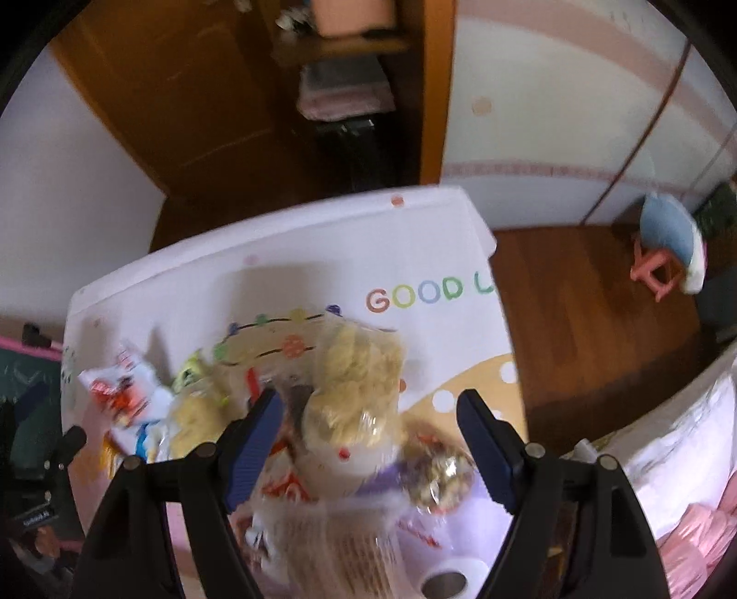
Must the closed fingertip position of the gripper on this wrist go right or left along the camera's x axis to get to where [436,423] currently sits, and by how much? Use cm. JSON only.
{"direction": "right", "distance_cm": 5.0}

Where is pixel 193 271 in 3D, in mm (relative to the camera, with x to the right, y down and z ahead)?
(-195, -51, 266)

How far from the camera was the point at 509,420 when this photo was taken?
19.3cm

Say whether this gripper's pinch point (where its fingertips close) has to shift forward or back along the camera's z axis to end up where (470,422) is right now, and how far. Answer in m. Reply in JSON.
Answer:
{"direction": "back", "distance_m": 0.038}

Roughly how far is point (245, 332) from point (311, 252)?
9.6 cm

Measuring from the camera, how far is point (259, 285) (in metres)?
0.25

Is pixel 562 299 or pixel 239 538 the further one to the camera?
pixel 562 299

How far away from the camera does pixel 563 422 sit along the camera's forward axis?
763 millimetres

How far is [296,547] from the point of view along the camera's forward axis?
5.37 inches

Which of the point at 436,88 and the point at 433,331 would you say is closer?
the point at 433,331

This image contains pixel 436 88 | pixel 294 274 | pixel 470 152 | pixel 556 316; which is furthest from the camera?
pixel 556 316

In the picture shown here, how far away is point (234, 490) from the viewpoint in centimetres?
6.1

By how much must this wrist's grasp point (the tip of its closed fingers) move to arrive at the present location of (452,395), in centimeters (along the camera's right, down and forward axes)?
(6.3, 2.4, 7.6)

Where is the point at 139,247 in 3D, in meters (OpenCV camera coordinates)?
(-1.111, -0.337, 0.996)

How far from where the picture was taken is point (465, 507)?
176mm

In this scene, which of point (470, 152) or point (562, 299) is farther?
point (562, 299)

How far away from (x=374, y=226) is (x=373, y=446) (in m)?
0.19

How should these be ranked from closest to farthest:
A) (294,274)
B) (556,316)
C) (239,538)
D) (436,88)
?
1. (239,538)
2. (294,274)
3. (436,88)
4. (556,316)

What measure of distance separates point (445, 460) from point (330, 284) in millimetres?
168

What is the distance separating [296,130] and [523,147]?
980mm

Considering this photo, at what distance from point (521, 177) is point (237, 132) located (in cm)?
119.5

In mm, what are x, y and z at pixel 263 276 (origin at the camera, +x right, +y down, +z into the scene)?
(-101, -39, 253)

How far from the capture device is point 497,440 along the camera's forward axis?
0.245 ft

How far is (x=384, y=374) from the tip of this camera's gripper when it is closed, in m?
0.05

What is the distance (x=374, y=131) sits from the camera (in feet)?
2.43

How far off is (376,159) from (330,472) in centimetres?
92.2

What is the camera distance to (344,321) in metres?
0.23
